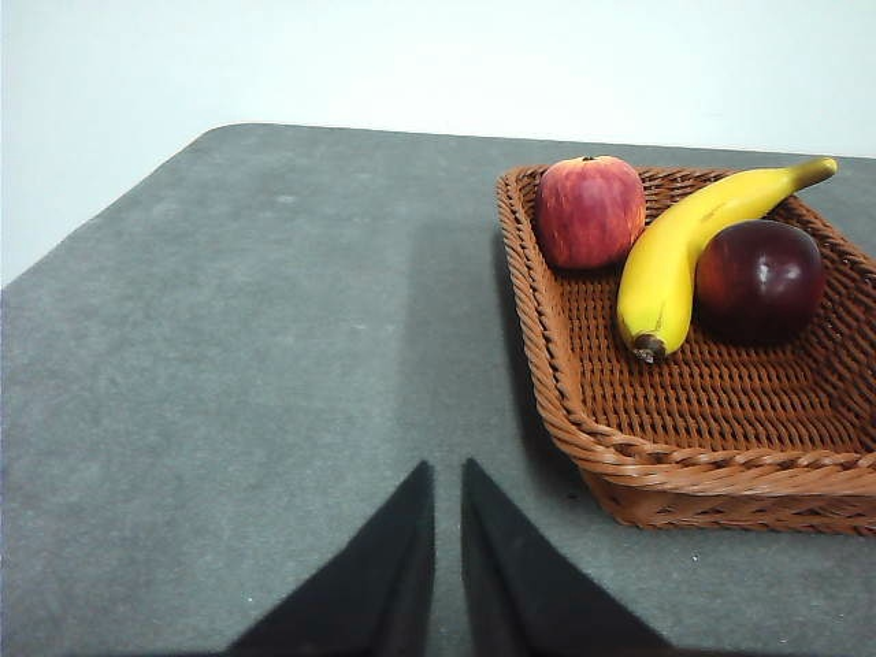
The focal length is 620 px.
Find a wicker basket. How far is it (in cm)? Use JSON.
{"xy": [722, 434], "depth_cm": 29.2}
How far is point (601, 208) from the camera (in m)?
0.372
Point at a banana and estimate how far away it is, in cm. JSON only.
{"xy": [654, 294], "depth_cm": 32.6}
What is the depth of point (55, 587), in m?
0.220
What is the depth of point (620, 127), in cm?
71.0
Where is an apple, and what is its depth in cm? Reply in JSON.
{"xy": [589, 197], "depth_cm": 37.1}
